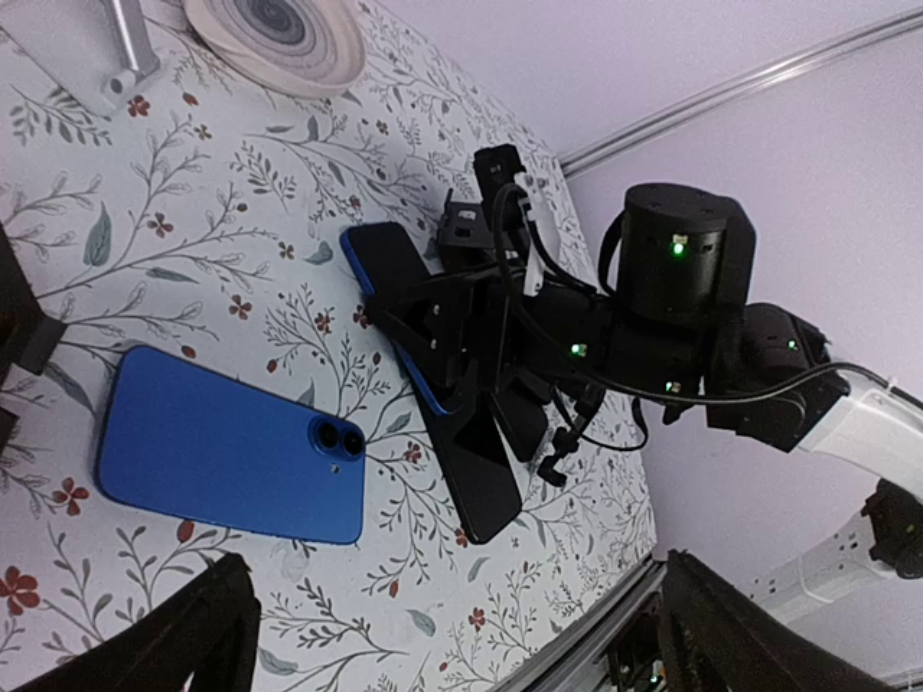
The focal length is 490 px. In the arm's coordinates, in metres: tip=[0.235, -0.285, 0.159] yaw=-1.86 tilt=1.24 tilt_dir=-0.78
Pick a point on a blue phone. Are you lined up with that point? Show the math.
Blue phone: pixel (199, 446)
Going straight down, the gripper lands at: (176, 570)
Error right in the picture ~ 0.000 m
Error up in the picture ~ 0.057 m
Picture right, in the arm's axes = (cos(yaw), sin(yaw)) = (cos(-1.86), sin(-1.86)) = (-0.285, -0.958)
Picture up, in the arm's axes = (-sin(yaw), cos(yaw)) = (0.958, -0.285)
Move = error right * picture right + error up * picture up = 0.000 * (-0.285, -0.958) + 0.057 * (0.958, -0.285) = (0.055, -0.016) m
Goal = tip + move = (0.235, -0.285) + (0.055, -0.016) = (0.290, -0.301) m
Length of the move = sqrt(0.055**2 + (-0.016)**2) = 0.057 m
Lined up (within 0.02 m)? 0.057 >= 0.02, so no
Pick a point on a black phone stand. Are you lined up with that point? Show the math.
Black phone stand: pixel (31, 335)
Going straight down, the gripper lands at: (176, 570)
Error right in the picture ~ -0.090 m
Error up in the picture ~ 0.071 m
Picture right, in the arm's axes = (cos(yaw), sin(yaw)) = (cos(-1.86), sin(-1.86)) = (-0.285, -0.958)
Picture up, in the arm's axes = (-sin(yaw), cos(yaw)) = (0.958, -0.285)
Move = error right * picture right + error up * picture up = -0.090 * (-0.285, -0.958) + 0.071 * (0.958, -0.285) = (0.094, 0.066) m
Goal = tip + move = (0.235, -0.285) + (0.094, 0.066) = (0.329, -0.219) m
Length of the move = sqrt(0.094**2 + 0.066**2) = 0.115 m
Lined up (within 0.02 m)? 0.115 >= 0.02, so no
